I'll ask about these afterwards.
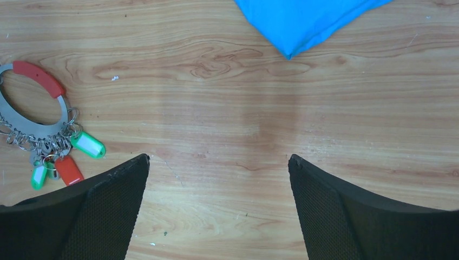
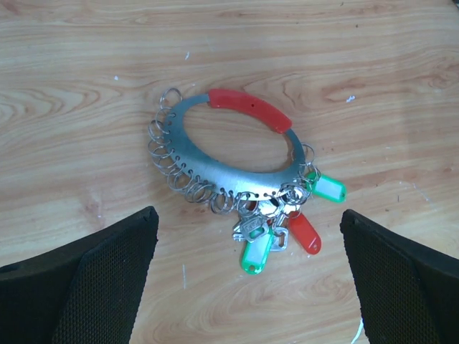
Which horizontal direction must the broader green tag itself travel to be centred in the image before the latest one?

Right.

